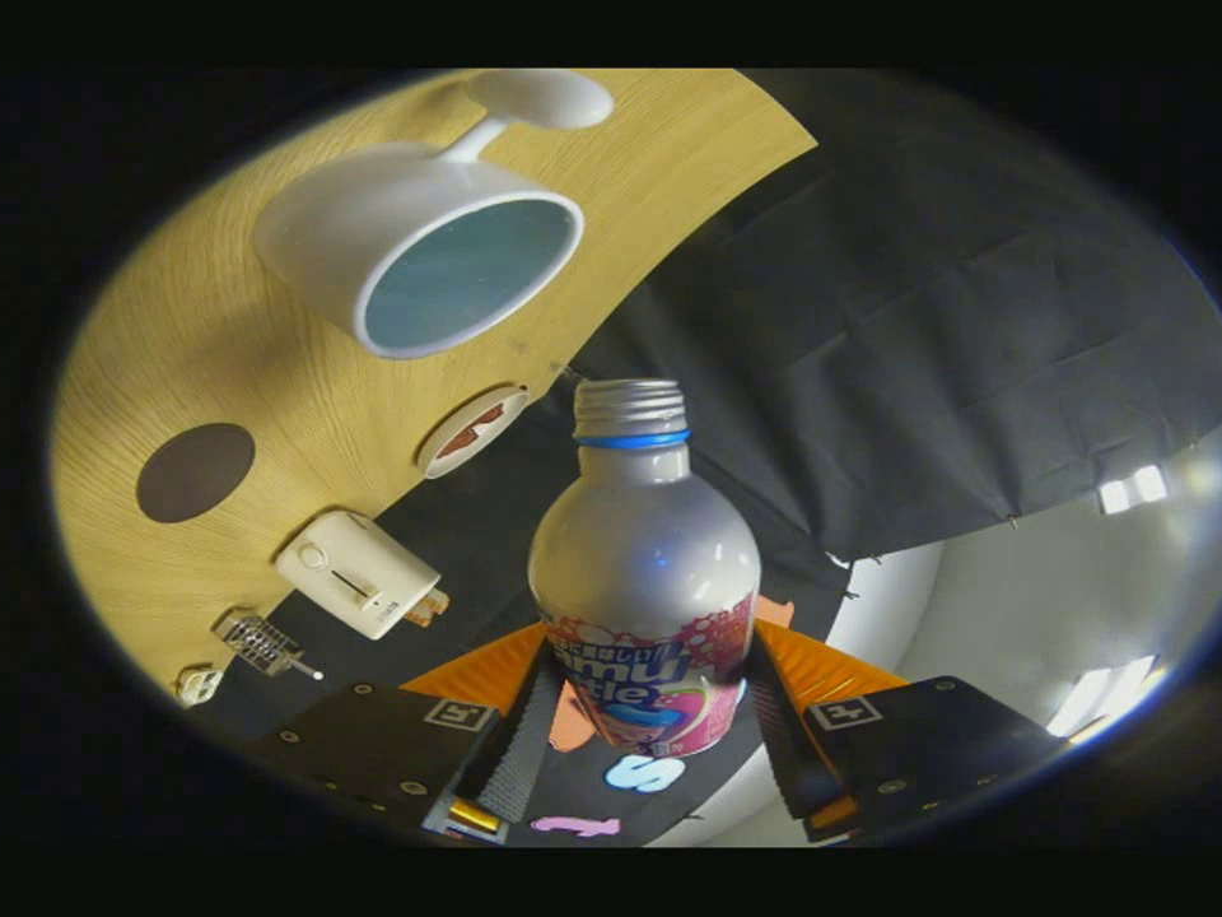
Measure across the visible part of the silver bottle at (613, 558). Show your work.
Real size ~ 6.1 cm
Edges: (533, 543), (759, 588)
Size in the image = sqrt((759 - 533)**2 + (588 - 543)**2) = 230 px
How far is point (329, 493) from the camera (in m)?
0.362
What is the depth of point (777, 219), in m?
0.563
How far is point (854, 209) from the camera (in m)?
0.478
